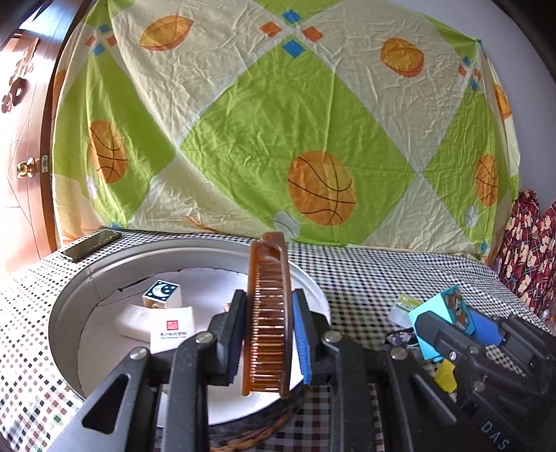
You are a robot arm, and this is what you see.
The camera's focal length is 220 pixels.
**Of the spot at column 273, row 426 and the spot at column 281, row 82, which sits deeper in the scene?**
spot at column 281, row 82

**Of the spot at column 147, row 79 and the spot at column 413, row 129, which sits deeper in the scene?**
spot at column 413, row 129

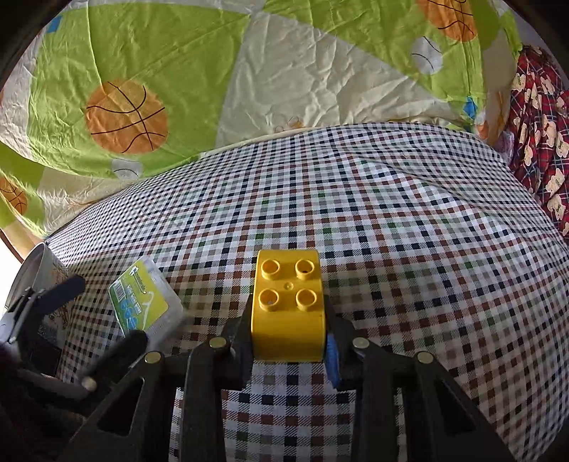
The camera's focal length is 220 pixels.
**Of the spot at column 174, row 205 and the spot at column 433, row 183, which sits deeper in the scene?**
spot at column 174, row 205

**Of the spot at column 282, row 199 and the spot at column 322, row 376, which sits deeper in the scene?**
spot at column 282, row 199

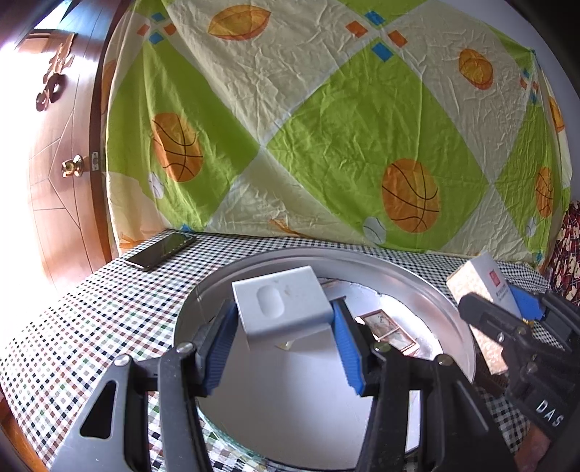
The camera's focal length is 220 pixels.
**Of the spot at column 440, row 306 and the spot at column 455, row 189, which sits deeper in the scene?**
spot at column 455, row 189

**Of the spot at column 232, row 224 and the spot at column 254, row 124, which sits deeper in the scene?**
spot at column 232, row 224

